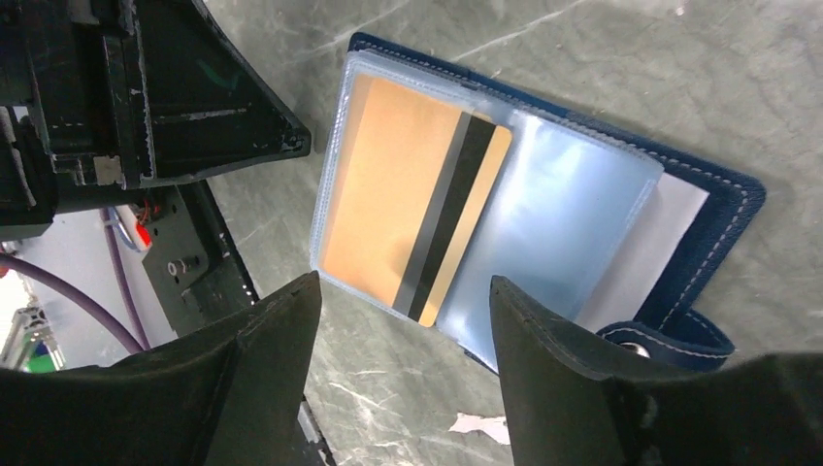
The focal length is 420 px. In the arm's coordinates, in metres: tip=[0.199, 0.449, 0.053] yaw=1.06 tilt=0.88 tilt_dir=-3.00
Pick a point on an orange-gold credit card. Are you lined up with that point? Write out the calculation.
Orange-gold credit card: pixel (408, 204)
Where the gripper would land, going straight down: (433, 270)
Gap right in the picture ~ -0.009 m
Gap up in the picture ~ 0.026 m
Picture right, in the arm's axes = (cos(yaw), sin(yaw)) = (cos(1.06), sin(1.06)) = (0.489, 0.872)
Picture up, in the arm's axes = (-sin(yaw), cos(yaw)) = (-0.872, 0.489)
Move = gap right * picture right + gap up * picture up = -0.009 * (0.489, 0.872) + 0.026 * (-0.872, 0.489) = (-0.027, 0.005) m
New position = tip + move = (0.199, 0.449) + (-0.027, 0.005) = (0.172, 0.454) m
Length of the move = sqrt((-0.027)**2 + 0.005**2) = 0.027 m
Lined up (within 0.02 m)? 0.027 >= 0.02, so no
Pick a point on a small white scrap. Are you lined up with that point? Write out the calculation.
Small white scrap: pixel (476, 423)
Where the gripper would land, going straight down: (433, 270)
Gap right in the picture ~ 0.009 m
Gap up in the picture ~ -0.077 m
Picture right, in the arm's axes = (cos(yaw), sin(yaw)) = (cos(1.06), sin(1.06)) = (0.489, 0.872)
Picture up, in the arm's axes = (-sin(yaw), cos(yaw)) = (-0.872, 0.489)
Move = gap right * picture right + gap up * picture up = 0.009 * (0.489, 0.872) + (-0.077) * (-0.872, 0.489) = (0.072, -0.030) m
New position = tip + move = (0.199, 0.449) + (0.072, -0.030) = (0.271, 0.419) m
Length of the move = sqrt(0.072**2 + (-0.030)**2) = 0.078 m
Lined up (within 0.02 m)? 0.078 >= 0.02, so no
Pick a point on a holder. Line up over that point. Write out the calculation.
Holder: pixel (719, 194)
Where the gripper would land, going straight down: (433, 270)
Gap right in the picture ~ 0.087 m
Gap up in the picture ~ 0.034 m
Picture right, in the arm's axes = (cos(yaw), sin(yaw)) = (cos(1.06), sin(1.06)) = (0.489, 0.872)
Picture up, in the arm's axes = (-sin(yaw), cos(yaw)) = (-0.872, 0.489)
Move = gap right * picture right + gap up * picture up = 0.087 * (0.489, 0.872) + 0.034 * (-0.872, 0.489) = (0.013, 0.092) m
New position = tip + move = (0.199, 0.449) + (0.013, 0.092) = (0.212, 0.541) m
Length of the move = sqrt(0.013**2 + 0.092**2) = 0.093 m
Lined up before the move (within 0.02 m)? 0.093 >= 0.02, so no
